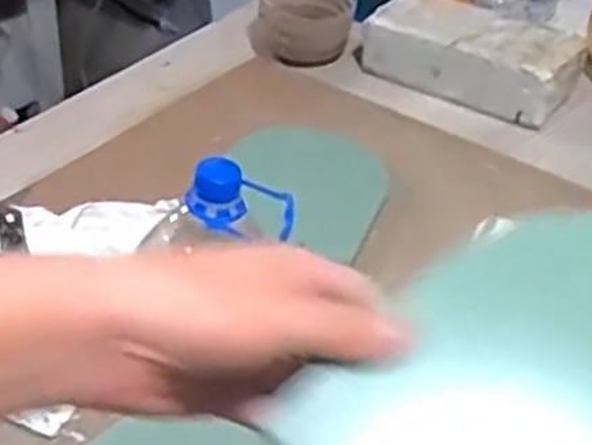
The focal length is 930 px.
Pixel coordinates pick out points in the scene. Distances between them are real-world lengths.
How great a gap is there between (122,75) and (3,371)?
2.397 ft

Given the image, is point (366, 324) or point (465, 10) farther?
point (465, 10)

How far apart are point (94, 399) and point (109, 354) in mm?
22

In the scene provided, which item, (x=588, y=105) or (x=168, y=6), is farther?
(x=168, y=6)

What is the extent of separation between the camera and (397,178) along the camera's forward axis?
35.89 inches

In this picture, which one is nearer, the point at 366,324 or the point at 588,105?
the point at 366,324

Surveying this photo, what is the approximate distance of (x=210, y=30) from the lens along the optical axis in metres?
1.06

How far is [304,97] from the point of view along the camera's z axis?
960 millimetres

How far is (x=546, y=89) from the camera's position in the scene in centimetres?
91.9

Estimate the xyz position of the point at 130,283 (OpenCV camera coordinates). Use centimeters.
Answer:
(-5.2, 1.9, 29.1)

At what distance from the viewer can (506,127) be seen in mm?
951

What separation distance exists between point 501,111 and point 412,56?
0.11 meters

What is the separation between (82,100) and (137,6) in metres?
0.92

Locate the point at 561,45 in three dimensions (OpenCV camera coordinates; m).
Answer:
(0.272, -0.181, 0.966)

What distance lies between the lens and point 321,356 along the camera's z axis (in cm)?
32.8

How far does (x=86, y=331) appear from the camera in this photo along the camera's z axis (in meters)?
0.29

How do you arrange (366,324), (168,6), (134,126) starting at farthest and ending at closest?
(168,6)
(134,126)
(366,324)

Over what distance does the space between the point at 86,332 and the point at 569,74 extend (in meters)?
0.75

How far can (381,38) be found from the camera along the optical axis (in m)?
0.97

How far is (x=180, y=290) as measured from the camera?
0.30 m

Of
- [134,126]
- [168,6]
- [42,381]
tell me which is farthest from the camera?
[168,6]

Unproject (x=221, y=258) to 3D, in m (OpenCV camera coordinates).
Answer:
(-0.026, 0.013, 0.320)
